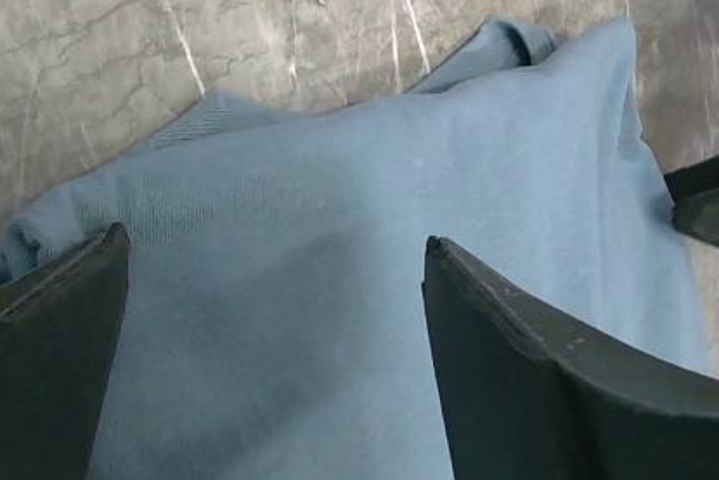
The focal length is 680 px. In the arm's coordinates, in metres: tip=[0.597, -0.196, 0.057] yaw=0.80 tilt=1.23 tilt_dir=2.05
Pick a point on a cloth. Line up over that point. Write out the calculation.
Cloth: pixel (271, 441)
Going straight down, the gripper lands at: (225, 253)
Offset right in the picture ~ 0.014 m
Offset up in the picture ~ -0.043 m
Picture right, in the arm's axes = (cos(yaw), sin(yaw)) = (cos(0.80), sin(0.80)) = (0.697, 0.717)
Picture up, in the arm's axes = (-sin(yaw), cos(yaw)) = (-0.717, 0.697)
Move = offset right * picture right + offset up * picture up = 0.014 * (0.697, 0.717) + (-0.043) * (-0.717, 0.697) = (0.041, -0.020) m
Goal = tip + move = (0.597, -0.196) + (0.041, -0.020) = (0.638, -0.216) m
Length of the move = sqrt(0.041**2 + (-0.020)**2) = 0.046 m
Lined up already (within 0.02 m)? 0.046 >= 0.02, so no
